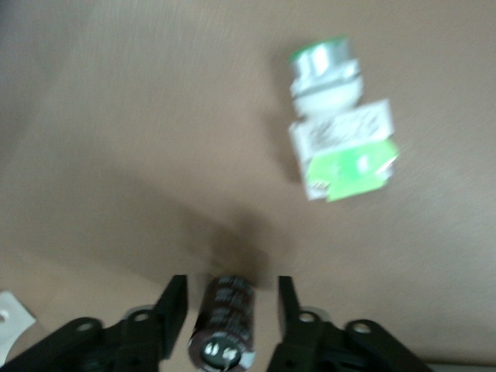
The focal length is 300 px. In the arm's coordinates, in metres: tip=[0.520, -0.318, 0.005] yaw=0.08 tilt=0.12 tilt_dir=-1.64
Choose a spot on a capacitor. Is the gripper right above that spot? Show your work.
Capacitor: at (225, 325)
Spot straight below the gripper: (231, 302)
Gap right in the image ≈ 0.000 m
Gap up in the image ≈ 0.007 m, after correcting for the viewing angle (in raw pixels, the point is below the landing spot)
Image right, in the arm's axes = (cos(yaw), sin(yaw)) = (cos(0.08), sin(0.08)) = (0.997, 0.080)
Image up, in the arm's axes = (-sin(yaw), cos(yaw)) = (-0.080, 0.997)
Move = gap right × image right + gap up × image up = 0.000 × (0.997, 0.080) + 0.007 × (-0.080, 0.997) = (-0.001, 0.007) m
Target = tip + move = (0.520, -0.318) + (-0.001, 0.007) = (0.519, -0.311) m
Length of the move = √((-0.001)² + 0.007²) = 0.007 m
Lined up (within 0.02 m)? 0.007 < 0.02, so yes
